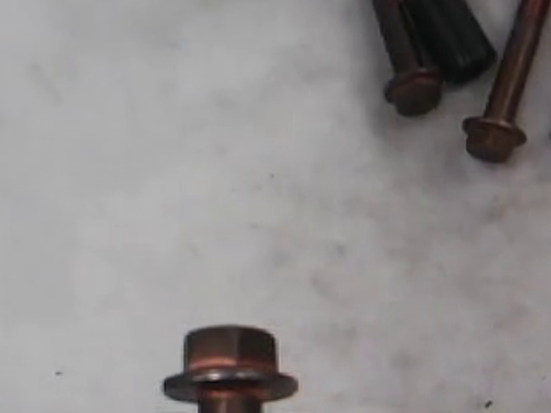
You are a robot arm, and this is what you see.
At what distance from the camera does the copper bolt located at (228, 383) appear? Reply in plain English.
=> Somewhere near 10.9 cm.
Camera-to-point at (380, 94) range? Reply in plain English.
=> Close to 30.7 cm.
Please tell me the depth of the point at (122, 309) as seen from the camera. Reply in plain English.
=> Its depth is about 31.4 cm.
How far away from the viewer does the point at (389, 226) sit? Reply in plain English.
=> Estimated at 29.8 cm.
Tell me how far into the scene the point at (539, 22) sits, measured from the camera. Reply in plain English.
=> Looks like 29.1 cm.
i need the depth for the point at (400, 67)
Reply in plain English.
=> Close to 29.7 cm.
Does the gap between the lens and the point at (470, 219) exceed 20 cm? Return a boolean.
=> true
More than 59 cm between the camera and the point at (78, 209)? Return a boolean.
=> false
